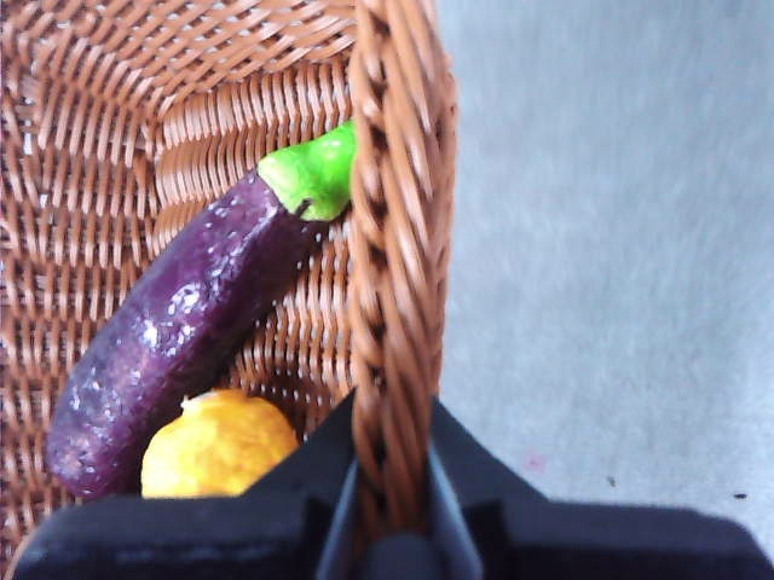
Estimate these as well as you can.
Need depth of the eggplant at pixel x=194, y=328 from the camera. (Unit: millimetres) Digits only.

178

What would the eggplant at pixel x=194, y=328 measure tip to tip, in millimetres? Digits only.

154

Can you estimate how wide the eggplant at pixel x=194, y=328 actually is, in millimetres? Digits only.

40

